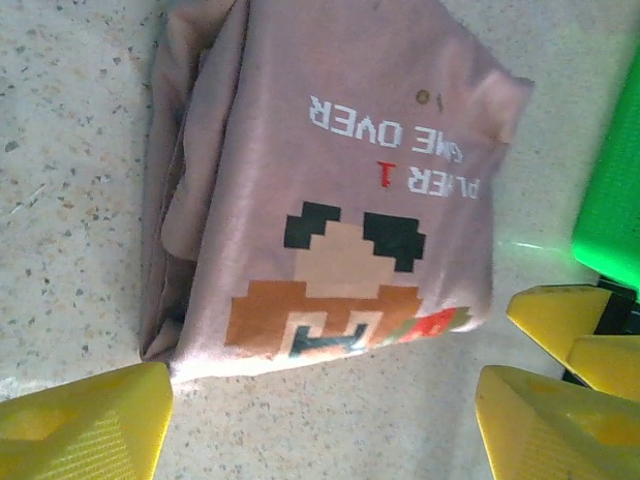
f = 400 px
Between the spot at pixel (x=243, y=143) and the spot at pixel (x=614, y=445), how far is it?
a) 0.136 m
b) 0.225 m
a
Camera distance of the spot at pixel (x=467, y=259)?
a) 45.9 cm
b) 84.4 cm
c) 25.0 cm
c
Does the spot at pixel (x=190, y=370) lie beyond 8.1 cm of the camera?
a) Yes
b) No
a
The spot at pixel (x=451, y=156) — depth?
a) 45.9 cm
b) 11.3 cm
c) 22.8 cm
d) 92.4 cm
c
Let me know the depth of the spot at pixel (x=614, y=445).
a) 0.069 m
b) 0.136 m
a
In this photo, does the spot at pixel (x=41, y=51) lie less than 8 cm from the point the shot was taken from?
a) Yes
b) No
b
